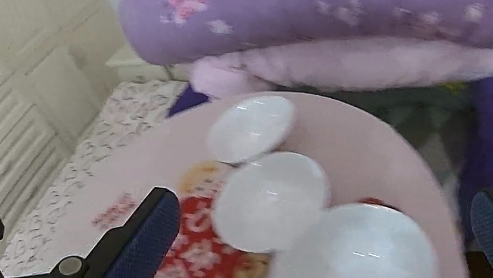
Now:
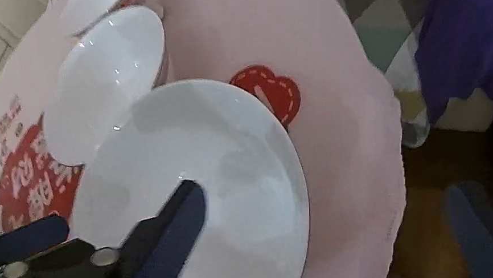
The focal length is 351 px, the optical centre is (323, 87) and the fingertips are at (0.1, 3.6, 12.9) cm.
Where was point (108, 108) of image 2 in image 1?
[281, 219]
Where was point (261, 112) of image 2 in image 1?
[405, 221]
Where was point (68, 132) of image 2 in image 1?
[243, 231]
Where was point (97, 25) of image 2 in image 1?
[260, 161]
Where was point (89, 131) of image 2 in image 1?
[266, 232]
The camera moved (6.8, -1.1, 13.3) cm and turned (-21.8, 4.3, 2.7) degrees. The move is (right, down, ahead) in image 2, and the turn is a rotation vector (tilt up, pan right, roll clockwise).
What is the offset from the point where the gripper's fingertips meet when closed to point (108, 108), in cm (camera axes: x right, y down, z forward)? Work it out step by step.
In image 1: (281, 219)
Lens distortion: too large to triangulate
Estimated depth ~ 21.3 cm
Right of the camera ~ -15.2 cm
Down from the camera ~ 1.5 cm
Offset = (right, down, depth) - fingertips = (-15.2, 1.5, 21.3) - (0.1, 3.6, 12.9) = (-15.3, -2.1, 8.4) cm
Between the fingers? no
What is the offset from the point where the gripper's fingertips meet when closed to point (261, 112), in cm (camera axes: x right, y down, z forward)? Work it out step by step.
In image 1: (405, 221)
Lens distortion: too large to triangulate
Estimated depth ~ 13.2 cm
Right of the camera = (x - centre x) * depth / focal length = (261 - 323) * 13.2 / 351 = -2.3 cm
Down from the camera = (y - centre y) * depth / focal length = (112 - 87) * 13.2 / 351 = 0.9 cm
Offset = (right, down, depth) - fingertips = (-2.3, 0.9, 13.2) - (0.1, 3.6, 12.9) = (-2.4, -2.7, 0.3) cm
Between the fingers? no
